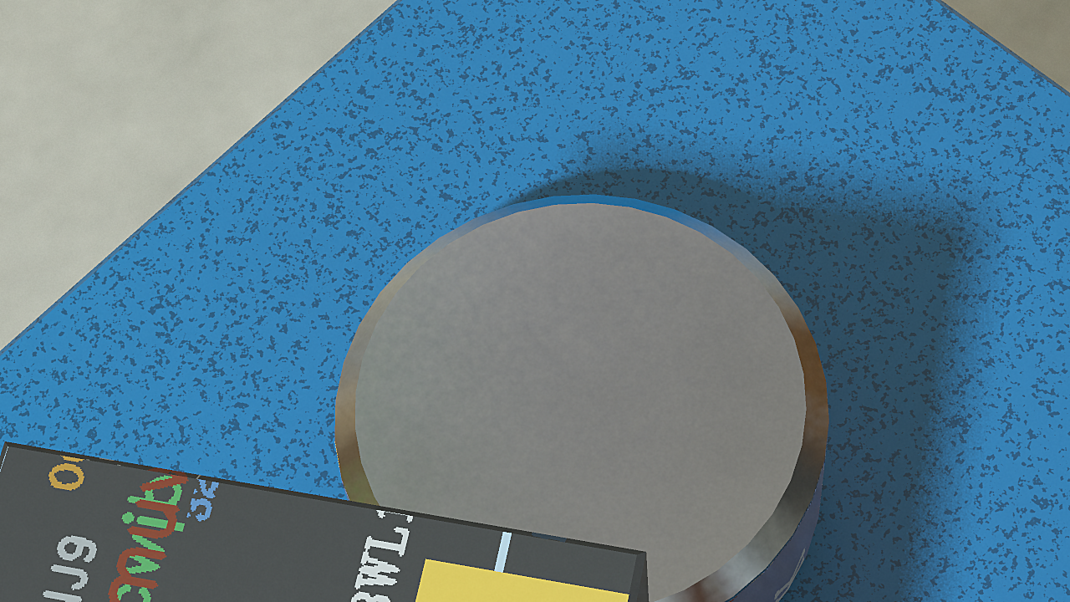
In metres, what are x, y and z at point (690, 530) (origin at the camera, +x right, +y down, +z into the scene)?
(0.026, 0.038, 0.418)

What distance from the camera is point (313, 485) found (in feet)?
1.521

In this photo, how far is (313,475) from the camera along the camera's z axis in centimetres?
46.4

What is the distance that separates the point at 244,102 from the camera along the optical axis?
5.010ft

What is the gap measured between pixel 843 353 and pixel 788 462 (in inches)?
2.07

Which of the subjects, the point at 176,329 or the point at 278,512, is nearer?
the point at 278,512

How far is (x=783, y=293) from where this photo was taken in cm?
44.0

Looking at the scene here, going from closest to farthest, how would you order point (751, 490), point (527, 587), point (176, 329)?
point (527, 587), point (751, 490), point (176, 329)

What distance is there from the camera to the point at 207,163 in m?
1.509

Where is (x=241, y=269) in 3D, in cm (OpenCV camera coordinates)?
(-5.6, -0.6, 48.5)

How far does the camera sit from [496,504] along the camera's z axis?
1.384 ft

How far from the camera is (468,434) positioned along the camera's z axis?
1.404ft

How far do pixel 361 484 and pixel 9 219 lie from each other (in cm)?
111.3

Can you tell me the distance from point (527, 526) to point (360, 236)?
0.090 meters

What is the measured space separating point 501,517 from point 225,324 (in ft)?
0.280

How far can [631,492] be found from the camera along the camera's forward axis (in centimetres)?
42.2

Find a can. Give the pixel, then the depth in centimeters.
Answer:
[596, 393], 43.0 centimeters

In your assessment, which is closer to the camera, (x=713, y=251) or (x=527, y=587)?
(x=527, y=587)
